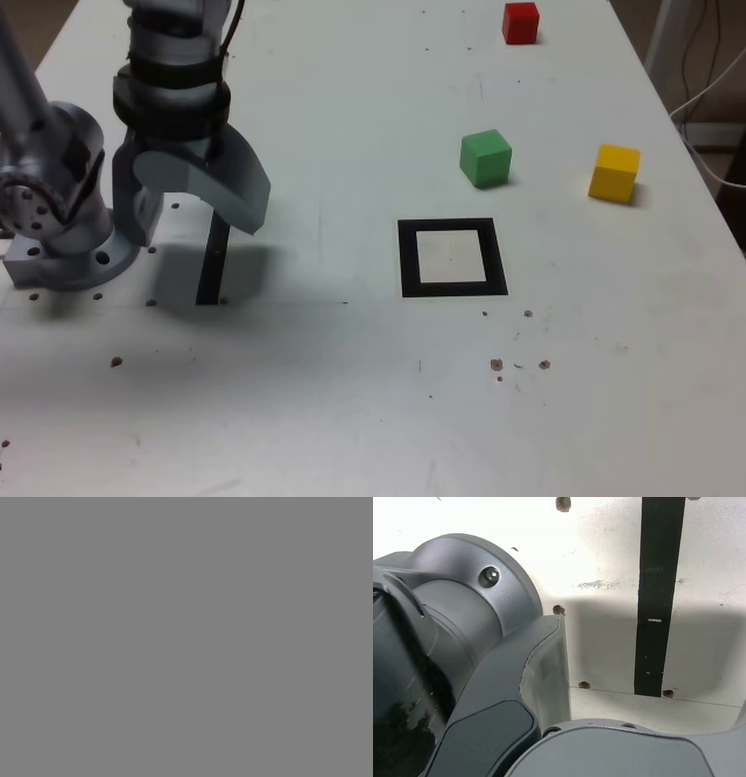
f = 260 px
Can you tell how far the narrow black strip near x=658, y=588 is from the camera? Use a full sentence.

Relative to the camera, the narrow black strip near x=658, y=588 sits at a depth of 14.9 cm.

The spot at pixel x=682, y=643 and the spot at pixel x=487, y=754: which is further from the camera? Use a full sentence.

Given the spot at pixel x=682, y=643 and the spot at pixel x=487, y=754, the farther one from the lens is the spot at pixel x=682, y=643.

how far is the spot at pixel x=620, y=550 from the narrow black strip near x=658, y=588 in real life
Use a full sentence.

distance from the narrow black strip near x=658, y=588 to the spot at pixel x=620, y=550 is roughly 3.1 cm

